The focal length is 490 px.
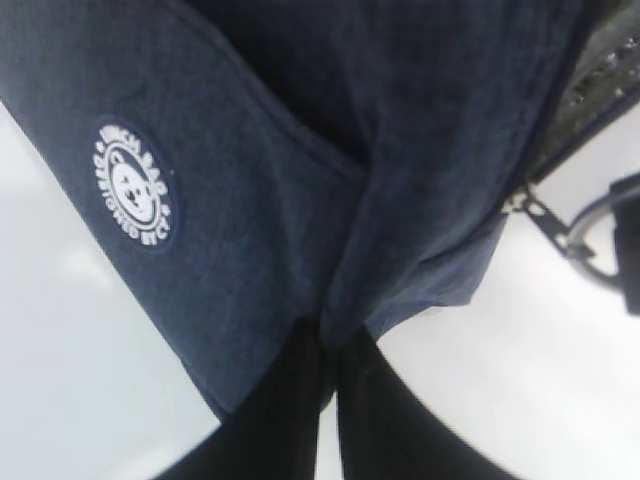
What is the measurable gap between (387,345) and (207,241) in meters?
0.099

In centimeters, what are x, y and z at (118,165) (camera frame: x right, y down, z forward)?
(-5.8, -1.7, 14.2)

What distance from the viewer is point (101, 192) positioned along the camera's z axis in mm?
153

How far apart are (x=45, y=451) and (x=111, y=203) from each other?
0.113 meters

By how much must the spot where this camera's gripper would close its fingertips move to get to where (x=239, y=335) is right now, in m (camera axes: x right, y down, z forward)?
(-0.024, -0.006, 0.011)

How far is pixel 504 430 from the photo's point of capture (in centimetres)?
18.3

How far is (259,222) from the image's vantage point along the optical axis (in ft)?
0.386

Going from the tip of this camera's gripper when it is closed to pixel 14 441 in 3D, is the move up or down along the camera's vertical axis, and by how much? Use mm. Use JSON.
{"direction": "down", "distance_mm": 51}

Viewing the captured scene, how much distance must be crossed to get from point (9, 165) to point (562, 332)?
10.38 inches

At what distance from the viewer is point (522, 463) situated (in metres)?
0.179

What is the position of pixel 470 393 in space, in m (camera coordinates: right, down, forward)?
(0.057, 0.065, 0.189)

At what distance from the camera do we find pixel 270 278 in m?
0.120

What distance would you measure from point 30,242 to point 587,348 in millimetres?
242

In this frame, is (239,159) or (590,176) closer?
(239,159)

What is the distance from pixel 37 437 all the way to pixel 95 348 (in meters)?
0.039

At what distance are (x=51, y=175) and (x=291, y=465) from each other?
0.737 ft

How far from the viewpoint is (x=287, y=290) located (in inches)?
4.61

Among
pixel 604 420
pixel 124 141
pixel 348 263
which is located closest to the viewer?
pixel 348 263

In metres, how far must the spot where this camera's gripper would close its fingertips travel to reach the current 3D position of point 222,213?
0.047

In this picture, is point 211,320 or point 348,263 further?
point 211,320

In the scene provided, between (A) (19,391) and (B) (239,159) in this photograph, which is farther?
(A) (19,391)

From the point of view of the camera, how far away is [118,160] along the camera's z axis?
141mm

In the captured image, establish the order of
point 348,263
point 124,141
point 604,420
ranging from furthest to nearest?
point 604,420, point 124,141, point 348,263

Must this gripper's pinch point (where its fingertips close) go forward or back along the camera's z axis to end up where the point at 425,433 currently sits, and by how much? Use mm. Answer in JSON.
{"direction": "back", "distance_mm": 48}

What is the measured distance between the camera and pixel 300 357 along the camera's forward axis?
3.75 inches

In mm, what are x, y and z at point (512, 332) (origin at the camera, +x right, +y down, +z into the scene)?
(76, 43, 196)

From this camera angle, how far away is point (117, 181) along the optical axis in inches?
5.71
